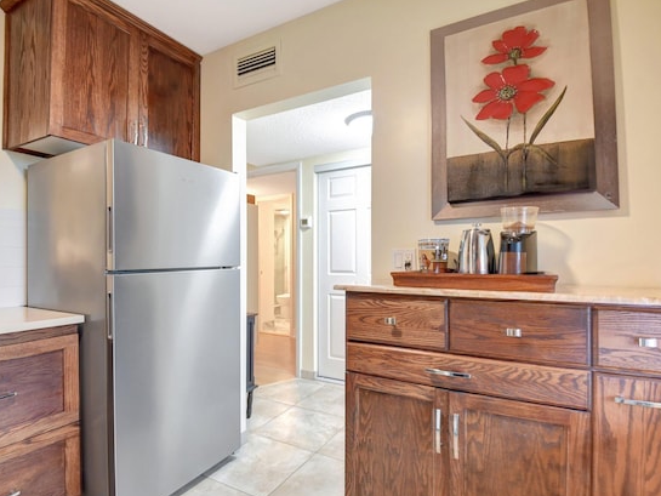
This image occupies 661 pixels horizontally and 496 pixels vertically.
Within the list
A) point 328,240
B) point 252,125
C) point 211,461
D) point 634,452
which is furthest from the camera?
point 328,240

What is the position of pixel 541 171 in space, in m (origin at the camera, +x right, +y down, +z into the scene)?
(0.81, -0.29, 1.34)

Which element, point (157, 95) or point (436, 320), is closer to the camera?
point (436, 320)

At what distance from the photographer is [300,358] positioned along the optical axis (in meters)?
3.48

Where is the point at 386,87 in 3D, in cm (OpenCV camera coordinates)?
(27, -77, 166)

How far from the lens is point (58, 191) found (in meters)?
1.62

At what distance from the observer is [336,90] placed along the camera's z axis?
1830 millimetres

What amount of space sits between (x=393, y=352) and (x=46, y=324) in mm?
1398

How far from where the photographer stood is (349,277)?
331 centimetres

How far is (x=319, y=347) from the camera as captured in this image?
3.43 metres

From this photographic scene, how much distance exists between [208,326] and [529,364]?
145cm

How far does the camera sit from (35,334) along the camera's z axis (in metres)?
1.37

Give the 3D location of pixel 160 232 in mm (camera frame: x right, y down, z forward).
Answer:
(-789, -73, 1585)

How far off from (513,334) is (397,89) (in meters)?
1.19

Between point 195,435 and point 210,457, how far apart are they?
177 millimetres

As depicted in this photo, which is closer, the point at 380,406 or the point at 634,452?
the point at 634,452

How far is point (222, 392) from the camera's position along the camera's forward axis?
74.6 inches

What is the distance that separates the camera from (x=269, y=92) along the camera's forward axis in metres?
2.00

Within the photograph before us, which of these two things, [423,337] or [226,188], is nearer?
[423,337]

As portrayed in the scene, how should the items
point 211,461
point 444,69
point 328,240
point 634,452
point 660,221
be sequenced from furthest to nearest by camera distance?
point 328,240, point 211,461, point 444,69, point 660,221, point 634,452

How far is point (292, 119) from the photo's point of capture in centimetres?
255

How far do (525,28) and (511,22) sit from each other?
7cm

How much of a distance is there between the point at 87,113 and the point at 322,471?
2225mm
